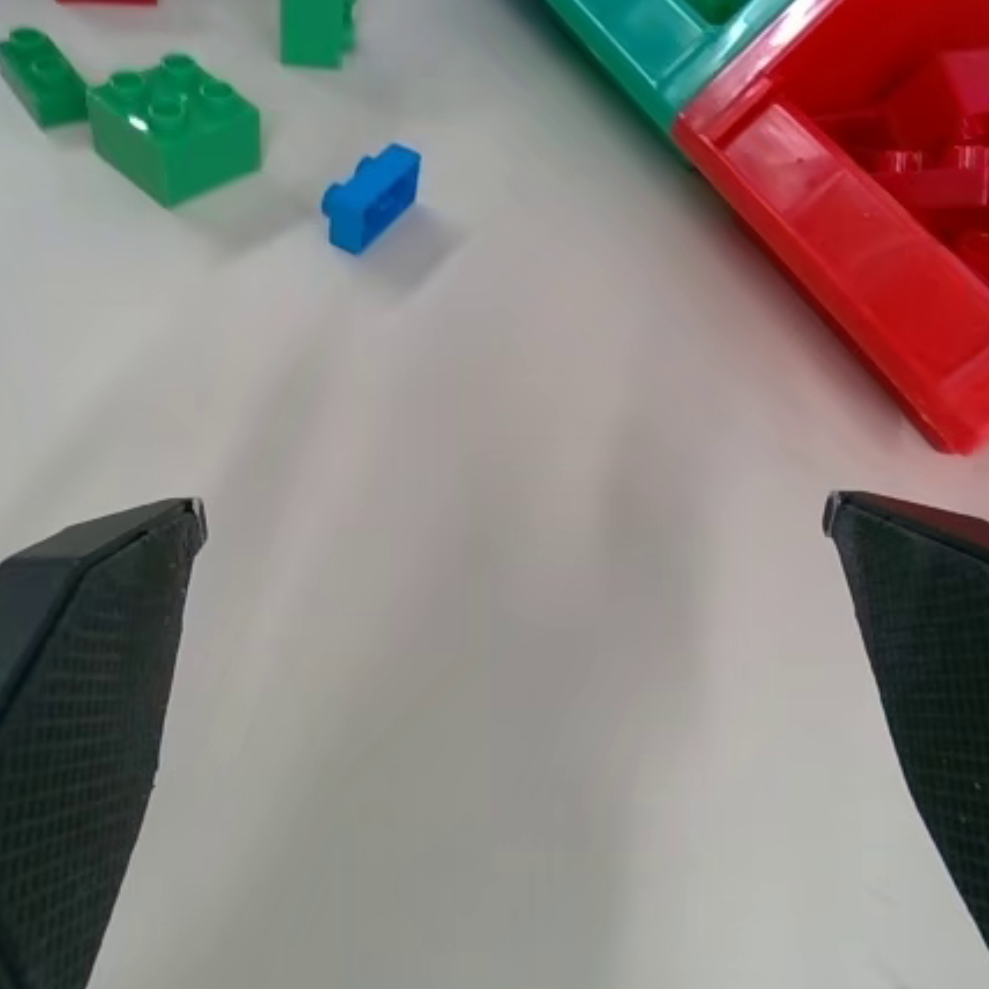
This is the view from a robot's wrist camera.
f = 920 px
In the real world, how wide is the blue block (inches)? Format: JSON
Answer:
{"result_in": 0.6}
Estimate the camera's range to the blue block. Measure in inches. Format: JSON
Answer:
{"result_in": 9.1}
